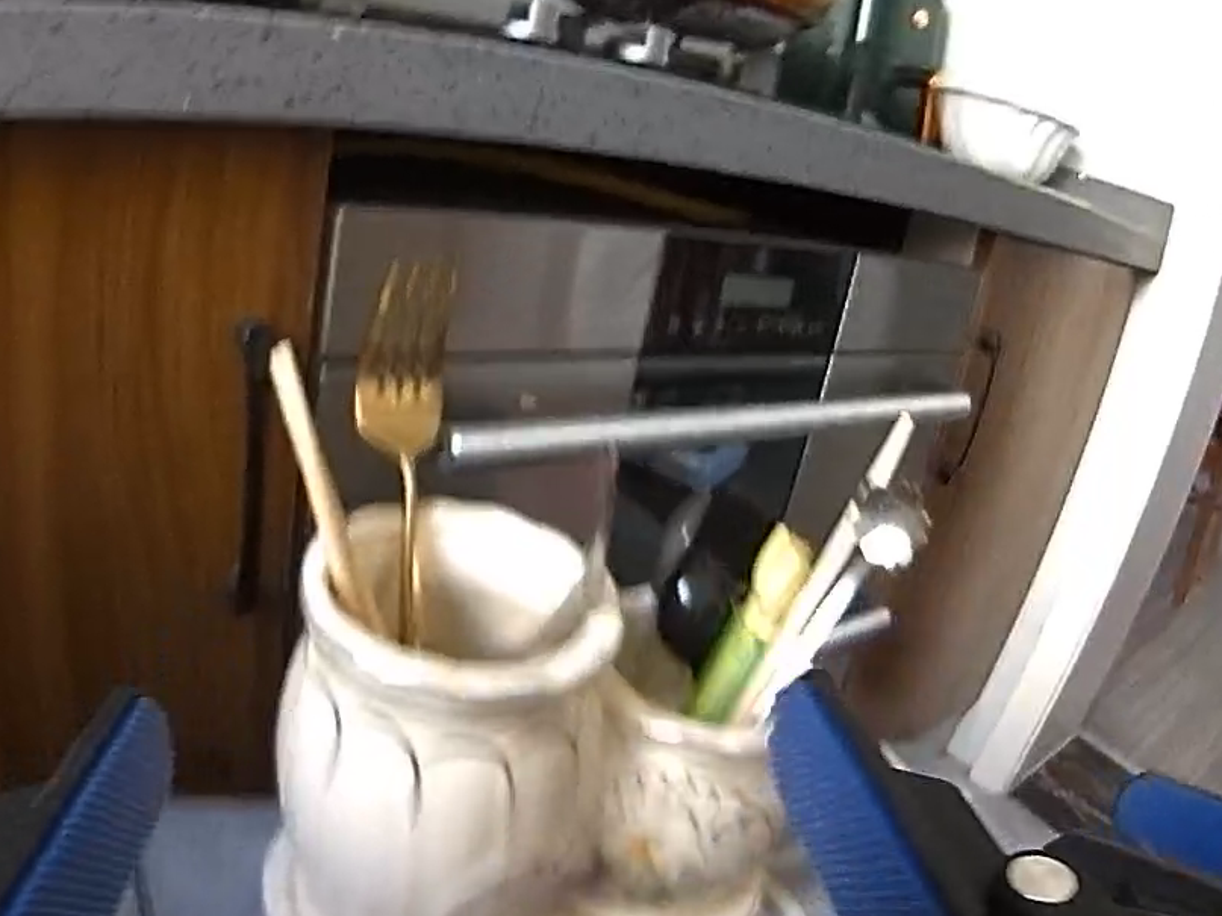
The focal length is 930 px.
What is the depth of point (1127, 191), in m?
0.912
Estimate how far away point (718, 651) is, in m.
0.309
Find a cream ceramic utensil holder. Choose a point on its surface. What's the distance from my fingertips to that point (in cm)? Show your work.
Where the fingertips would meet: pixel (472, 695), depth ≈ 13.1 cm
Cream ceramic utensil holder: pixel (427, 863), depth ≈ 22.7 cm
Ahead = object depth - fingertip depth = 22.7 - 13.1 = 9.6 cm
Right of the fingertips ≈ -1.2 cm
Down from the fingertips ≈ 7.2 cm
Total distance = √(ahead² + right² + down²) = √(9.6² + (-1.2)² + 7.2²) = 12.1 cm
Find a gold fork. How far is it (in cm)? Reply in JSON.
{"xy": [402, 358], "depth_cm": 27.5}
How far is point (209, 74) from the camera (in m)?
0.328
